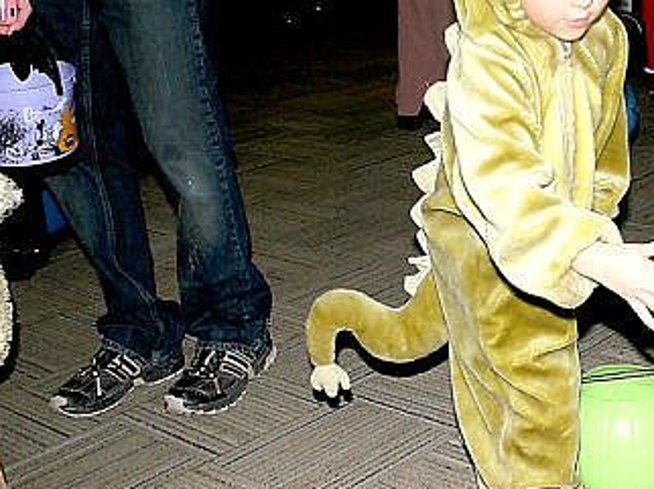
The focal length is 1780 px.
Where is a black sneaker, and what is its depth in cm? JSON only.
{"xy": [110, 380], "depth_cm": 305.6}
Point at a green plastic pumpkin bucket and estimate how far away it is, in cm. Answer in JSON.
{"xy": [632, 435], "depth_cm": 256.5}
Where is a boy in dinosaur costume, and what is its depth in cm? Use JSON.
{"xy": [527, 171], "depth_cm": 214.1}
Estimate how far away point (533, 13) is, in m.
2.212
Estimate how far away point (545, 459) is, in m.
2.312
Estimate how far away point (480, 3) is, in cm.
220.3
